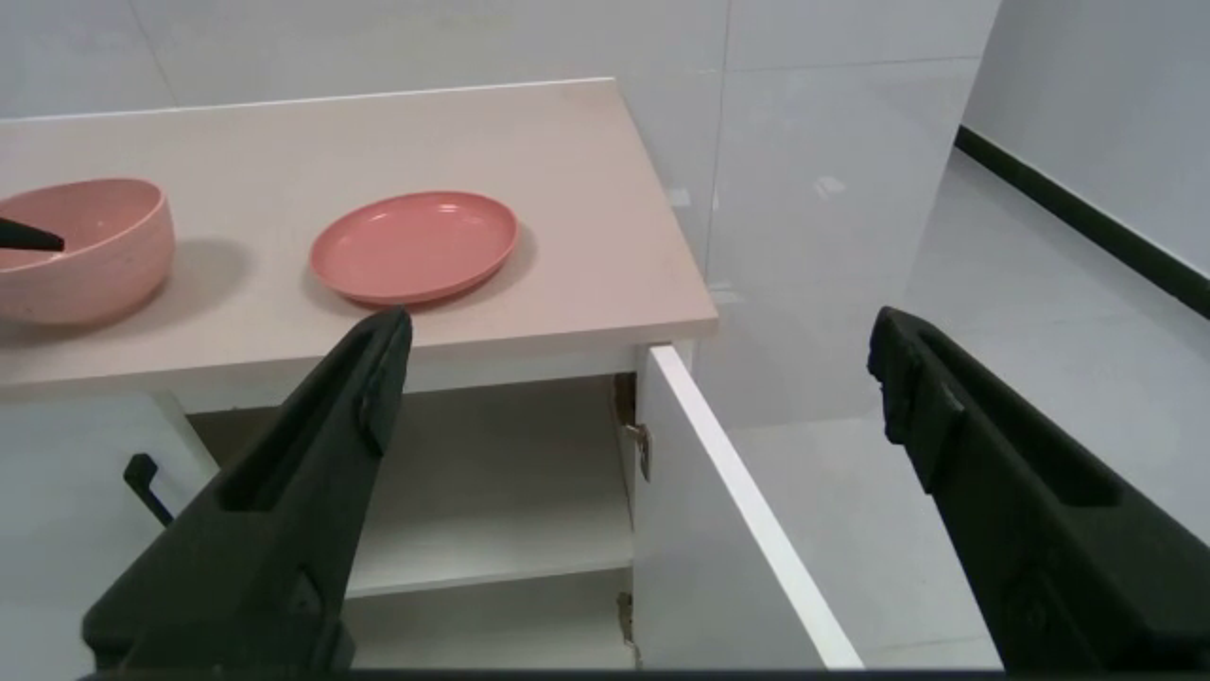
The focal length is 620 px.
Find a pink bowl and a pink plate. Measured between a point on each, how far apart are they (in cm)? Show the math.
Pink bowl: at (82, 284), depth: about 41.8 cm
Pink plate: at (418, 244), depth: about 53.7 cm
Gap across the image: about 20.0 cm
Depth gap = 53.7 - 41.8 = 11.9 cm
Straight-line distance = sqrt(gap across the image^2 + depth gap^2) = sqrt(20.0^2 + 11.9^2) = 23.3 cm
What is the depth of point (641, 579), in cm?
66.7
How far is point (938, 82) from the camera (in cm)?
96.8
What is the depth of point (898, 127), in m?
1.02
